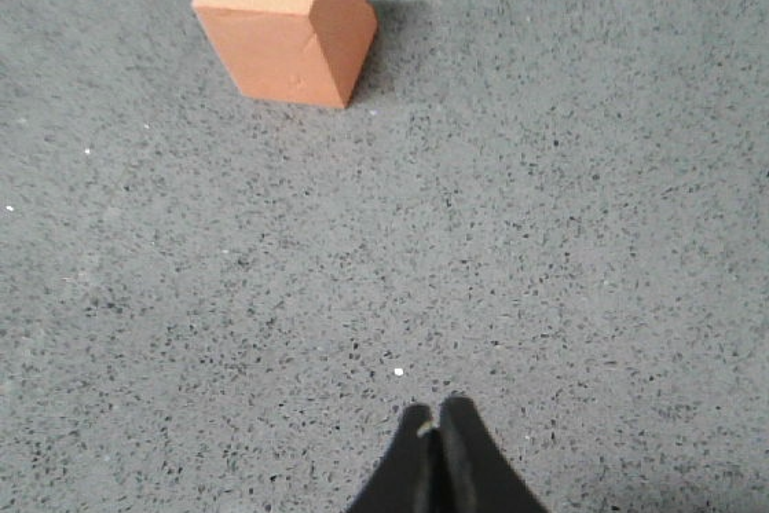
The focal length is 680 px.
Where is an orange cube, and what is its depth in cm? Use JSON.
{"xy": [289, 19], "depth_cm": 30.6}
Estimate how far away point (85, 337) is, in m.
0.312
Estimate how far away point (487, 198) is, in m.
0.317
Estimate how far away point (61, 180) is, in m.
0.359
